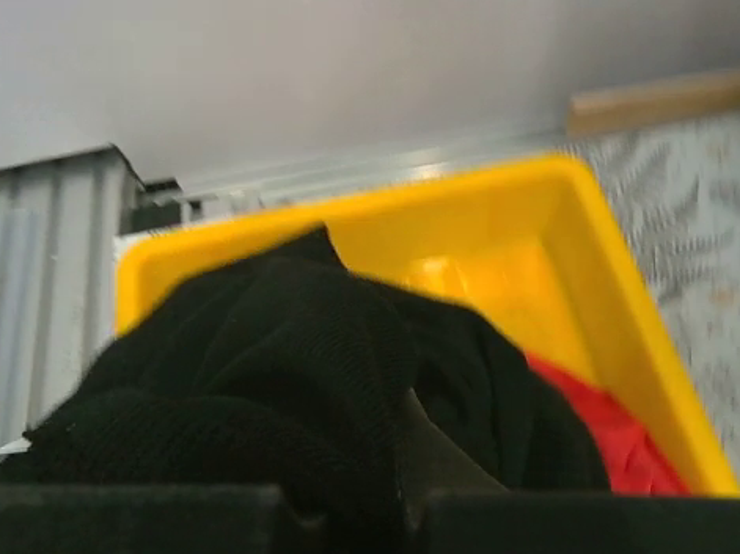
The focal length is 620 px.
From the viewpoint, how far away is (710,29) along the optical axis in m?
0.409

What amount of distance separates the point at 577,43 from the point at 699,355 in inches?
8.48

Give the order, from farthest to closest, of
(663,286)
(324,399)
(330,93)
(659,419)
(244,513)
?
(330,93) → (663,286) → (659,419) → (324,399) → (244,513)

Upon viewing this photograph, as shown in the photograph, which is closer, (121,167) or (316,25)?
(316,25)

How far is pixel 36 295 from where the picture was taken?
38.7 centimetres

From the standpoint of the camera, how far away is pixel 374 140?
45.8cm

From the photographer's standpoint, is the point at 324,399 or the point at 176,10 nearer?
the point at 324,399

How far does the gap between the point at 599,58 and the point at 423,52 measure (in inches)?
4.84

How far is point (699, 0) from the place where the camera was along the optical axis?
0.391 m

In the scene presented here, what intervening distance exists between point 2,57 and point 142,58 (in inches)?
3.01

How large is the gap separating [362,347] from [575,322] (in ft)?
0.866

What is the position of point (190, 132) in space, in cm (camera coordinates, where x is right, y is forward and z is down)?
(-12.3, 42.9, -9.9)

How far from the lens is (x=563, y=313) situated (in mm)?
343

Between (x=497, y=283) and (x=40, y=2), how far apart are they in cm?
29.3

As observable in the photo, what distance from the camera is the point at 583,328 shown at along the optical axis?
13.01 inches

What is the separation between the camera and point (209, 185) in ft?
1.484

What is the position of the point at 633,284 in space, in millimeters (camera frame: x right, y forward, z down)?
(121, 279, 4)

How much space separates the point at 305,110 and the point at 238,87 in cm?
4.8

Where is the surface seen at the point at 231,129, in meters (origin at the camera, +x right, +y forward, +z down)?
(-0.095, 0.431, -0.102)

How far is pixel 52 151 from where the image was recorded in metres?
0.424

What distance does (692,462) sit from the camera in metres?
0.239

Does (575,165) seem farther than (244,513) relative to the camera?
Yes

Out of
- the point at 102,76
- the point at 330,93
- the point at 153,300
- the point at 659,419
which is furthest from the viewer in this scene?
the point at 330,93
